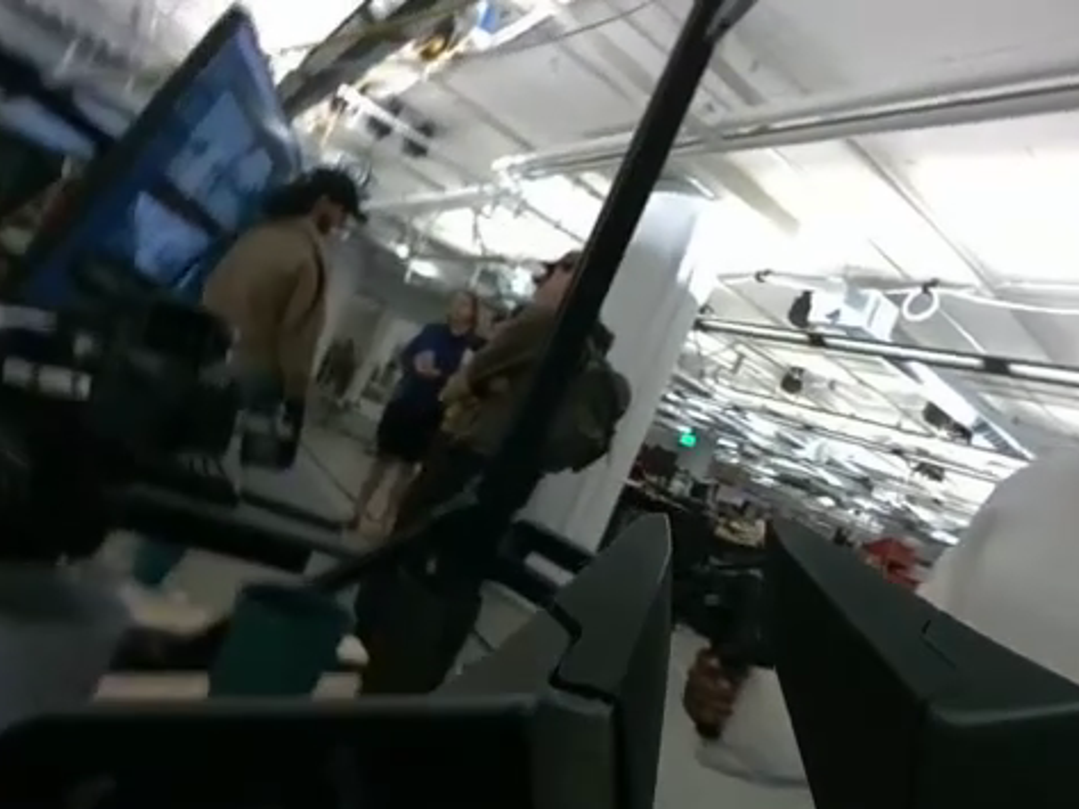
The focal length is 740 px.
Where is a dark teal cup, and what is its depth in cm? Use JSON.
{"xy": [288, 623], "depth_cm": 48.7}
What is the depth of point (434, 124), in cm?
486.7
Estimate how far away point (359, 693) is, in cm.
66.2
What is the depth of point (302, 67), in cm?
380.2
